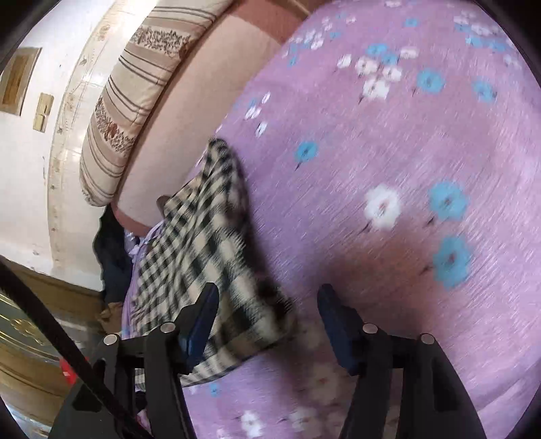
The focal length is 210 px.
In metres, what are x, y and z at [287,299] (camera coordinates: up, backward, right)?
(-0.045, -0.137, 0.014)

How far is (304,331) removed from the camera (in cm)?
11.9

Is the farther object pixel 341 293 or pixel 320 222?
pixel 320 222

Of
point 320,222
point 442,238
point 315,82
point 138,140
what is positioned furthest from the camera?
point 138,140

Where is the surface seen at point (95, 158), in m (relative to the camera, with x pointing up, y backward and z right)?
(0.221, -0.425, -0.502)

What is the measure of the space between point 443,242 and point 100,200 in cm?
73.3

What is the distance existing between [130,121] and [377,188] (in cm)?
54.2

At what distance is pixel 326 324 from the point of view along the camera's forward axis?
3.49 inches

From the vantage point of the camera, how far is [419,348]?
53 mm

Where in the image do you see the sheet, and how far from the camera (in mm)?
[389, 161], 102 mm

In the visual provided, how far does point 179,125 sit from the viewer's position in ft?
1.392

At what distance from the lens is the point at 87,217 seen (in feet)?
2.473

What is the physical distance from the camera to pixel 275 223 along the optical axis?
168mm

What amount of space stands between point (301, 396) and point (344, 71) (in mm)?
266

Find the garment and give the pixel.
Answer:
(203, 257)

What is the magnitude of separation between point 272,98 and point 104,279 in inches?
35.31

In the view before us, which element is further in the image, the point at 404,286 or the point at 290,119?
the point at 290,119

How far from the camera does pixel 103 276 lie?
672 mm

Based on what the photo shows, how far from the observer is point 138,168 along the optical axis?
470 millimetres
